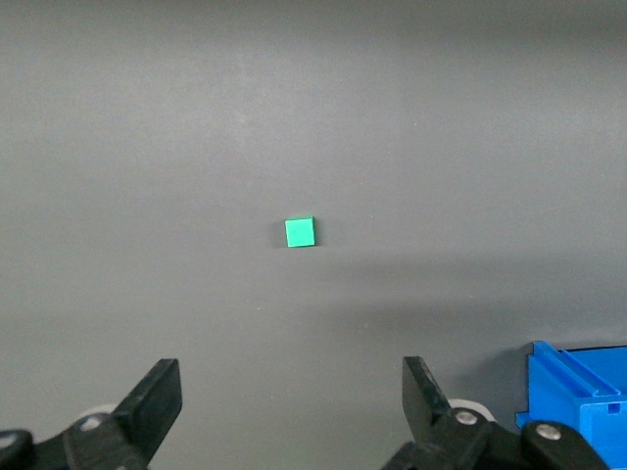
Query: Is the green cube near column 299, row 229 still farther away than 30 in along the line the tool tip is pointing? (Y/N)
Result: N.
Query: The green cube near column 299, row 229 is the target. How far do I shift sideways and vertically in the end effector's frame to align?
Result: Left: 0.5 in, then up: 1.8 in.
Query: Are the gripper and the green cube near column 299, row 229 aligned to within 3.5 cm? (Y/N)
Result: N.
